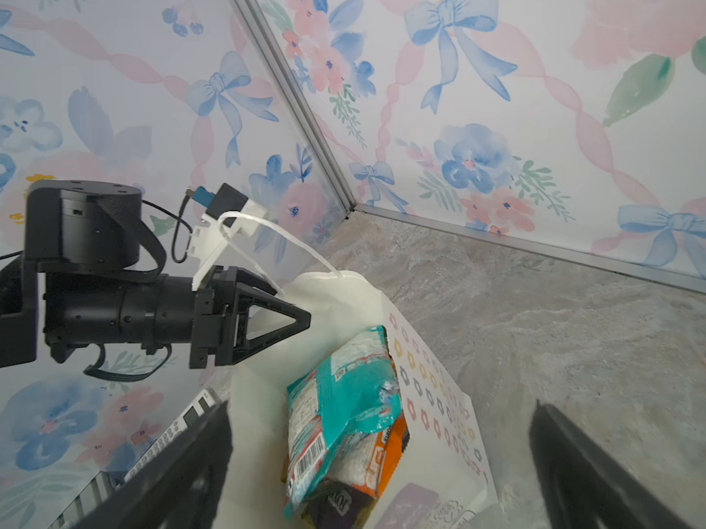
[request] In this image, is the teal pouch at pixel [345, 399] less than 7 inches from the tips of the fingers?
[reply] No.
